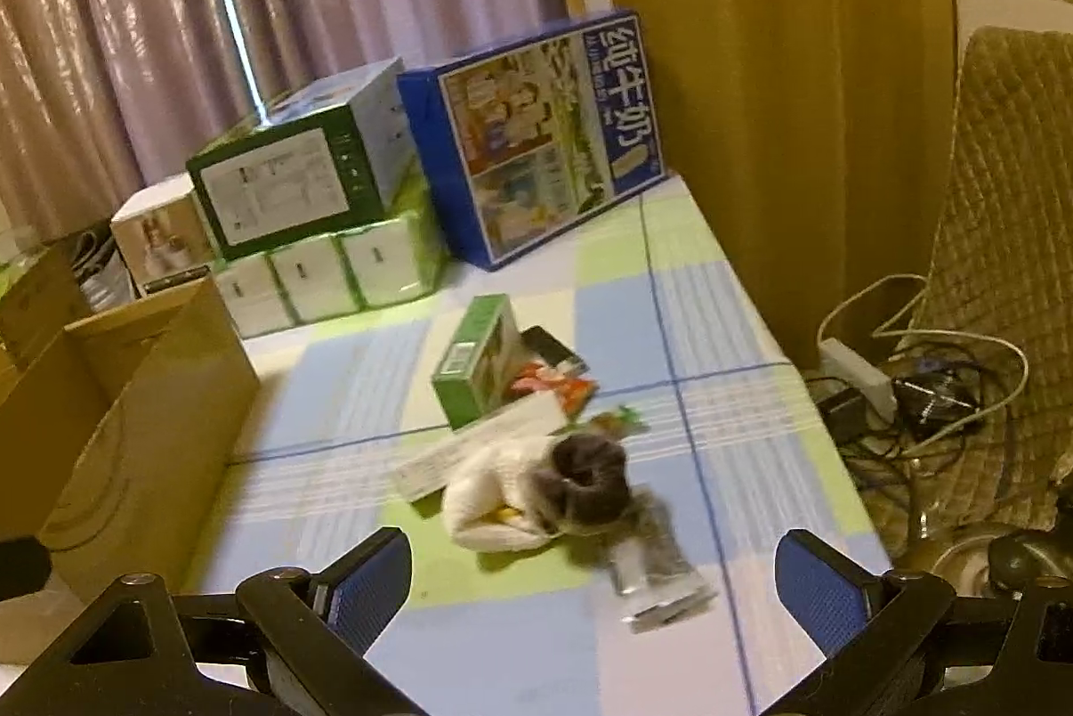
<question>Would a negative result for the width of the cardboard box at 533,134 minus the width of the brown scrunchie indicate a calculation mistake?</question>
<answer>Yes.</answer>
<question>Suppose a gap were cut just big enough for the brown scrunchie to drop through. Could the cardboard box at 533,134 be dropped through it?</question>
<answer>No.</answer>
